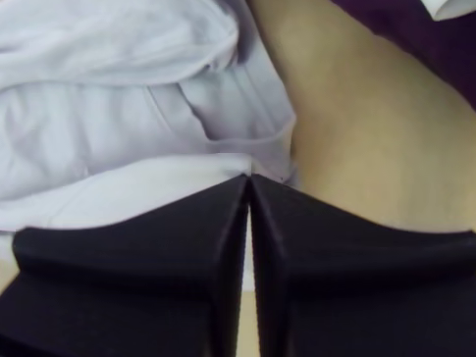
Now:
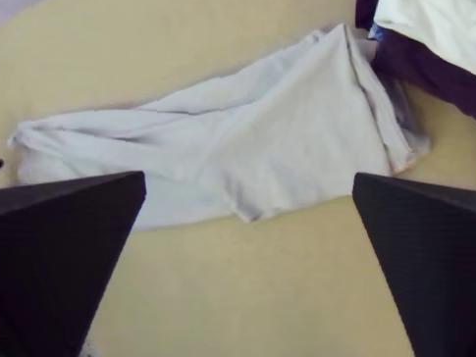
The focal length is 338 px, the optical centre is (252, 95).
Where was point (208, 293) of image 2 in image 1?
hidden
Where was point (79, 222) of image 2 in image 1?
on the gripper
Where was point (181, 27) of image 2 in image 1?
out of view
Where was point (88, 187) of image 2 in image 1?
on the gripper
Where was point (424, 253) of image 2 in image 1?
on the gripper
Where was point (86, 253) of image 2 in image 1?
on the gripper
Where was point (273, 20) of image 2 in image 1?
out of view
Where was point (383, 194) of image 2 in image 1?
on the gripper
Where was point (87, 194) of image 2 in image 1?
on the gripper
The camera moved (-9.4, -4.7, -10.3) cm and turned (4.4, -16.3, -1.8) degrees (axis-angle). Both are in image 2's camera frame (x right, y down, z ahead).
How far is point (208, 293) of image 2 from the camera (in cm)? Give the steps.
Same point in image 1: hidden, so can't triangulate
Depth ≈ 37.8 cm
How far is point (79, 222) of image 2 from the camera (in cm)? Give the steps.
Same point in image 1: it moves with the camera, so can't triangulate
Depth ≈ 6.7 cm
